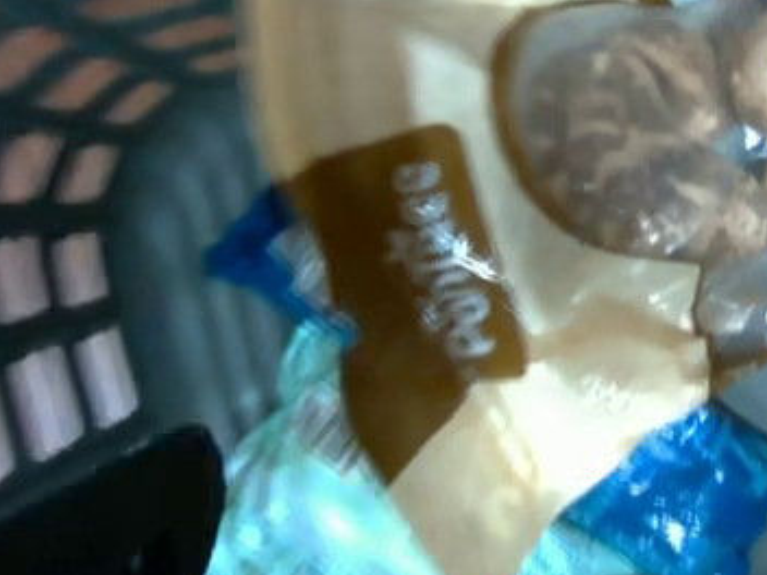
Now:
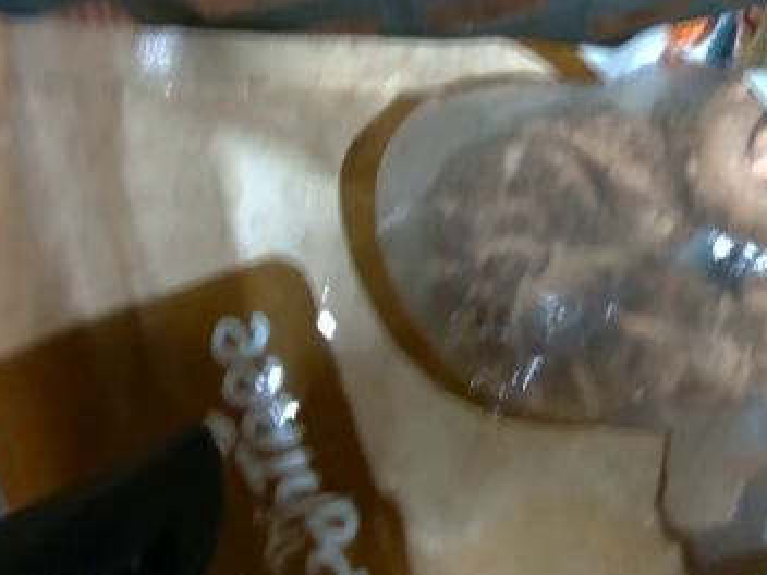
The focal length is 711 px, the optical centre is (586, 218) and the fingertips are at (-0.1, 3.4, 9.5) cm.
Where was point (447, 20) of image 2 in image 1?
out of view
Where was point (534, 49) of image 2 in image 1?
out of view
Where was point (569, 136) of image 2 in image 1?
[643, 48]
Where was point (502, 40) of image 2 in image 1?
out of view
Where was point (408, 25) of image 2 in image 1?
out of view
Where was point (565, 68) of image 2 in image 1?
out of view
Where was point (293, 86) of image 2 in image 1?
[451, 0]
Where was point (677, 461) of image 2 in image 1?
[708, 287]
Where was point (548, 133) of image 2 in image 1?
[627, 45]
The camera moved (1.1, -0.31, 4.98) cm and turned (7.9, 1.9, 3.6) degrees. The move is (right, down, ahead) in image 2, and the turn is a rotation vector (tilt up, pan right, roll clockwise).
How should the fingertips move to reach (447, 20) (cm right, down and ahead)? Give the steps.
In image 1: out of view, so can't triangulate
Estimated depth ≈ 14.3 cm
Right of the camera = (x - centre x) × depth / focal length = (447 - 586) × 14.3 / 711 = -2.8 cm
Down from the camera = (y - centre y) × depth / focal length = (20 - 218) × 14.3 / 711 = -4.0 cm
Offset = (right, down, depth) - fingertips = (-2.8, -4.0, 14.3) - (-0.1, 3.4, 9.5) = (-2.7, -7.4, 4.8) cm
Between the fingers? no
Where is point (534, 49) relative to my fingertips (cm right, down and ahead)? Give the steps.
In image 1: out of view, so can't triangulate
Estimated depth ≈ 15.7 cm
Right of the camera = (x - centre x) × depth / focal length = (534 - 586) × 15.7 / 711 = -1.1 cm
Down from the camera = (y - centre y) × depth / focal length = (49 - 218) × 15.7 / 711 = -3.7 cm
Offset = (right, down, depth) - fingertips = (-1.1, -3.7, 15.7) - (-0.1, 3.4, 9.5) = (-1.0, -7.1, 6.2) cm
Between the fingers? no
